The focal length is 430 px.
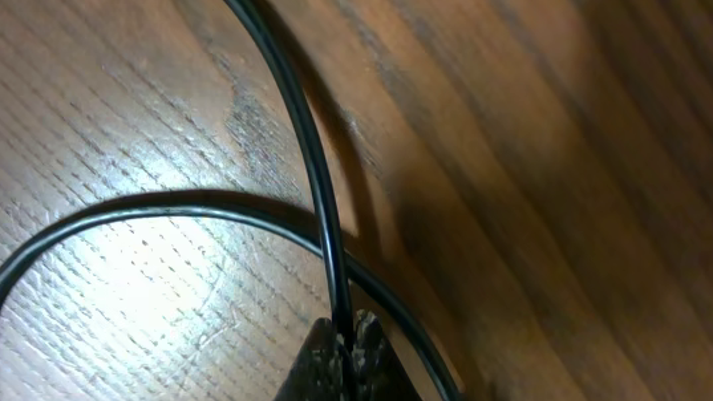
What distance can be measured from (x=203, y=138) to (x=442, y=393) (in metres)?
0.084

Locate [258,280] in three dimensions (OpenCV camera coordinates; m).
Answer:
(-0.025, 0.020, 0.107)

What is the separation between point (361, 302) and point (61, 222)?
0.077 metres

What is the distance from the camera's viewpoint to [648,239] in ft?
0.343

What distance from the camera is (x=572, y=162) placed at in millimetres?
100

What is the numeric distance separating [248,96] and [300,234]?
0.110ft

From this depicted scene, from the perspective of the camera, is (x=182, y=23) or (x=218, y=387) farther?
(x=218, y=387)

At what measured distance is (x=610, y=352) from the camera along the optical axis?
11.2cm

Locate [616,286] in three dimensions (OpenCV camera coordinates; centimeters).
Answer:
(6.3, 2.1, 10.7)

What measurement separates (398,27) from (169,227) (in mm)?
71

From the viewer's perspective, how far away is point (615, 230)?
0.104m

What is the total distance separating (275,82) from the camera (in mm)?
95

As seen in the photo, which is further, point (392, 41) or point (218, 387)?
point (218, 387)

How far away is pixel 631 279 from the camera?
0.351ft

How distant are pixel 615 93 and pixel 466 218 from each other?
42 millimetres

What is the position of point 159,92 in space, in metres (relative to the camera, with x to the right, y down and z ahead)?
(-0.045, -0.025, 0.096)

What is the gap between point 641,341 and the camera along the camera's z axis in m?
0.111

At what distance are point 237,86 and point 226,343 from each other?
6.5cm

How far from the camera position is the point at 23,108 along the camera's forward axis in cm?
9.6

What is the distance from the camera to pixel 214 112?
9.7cm
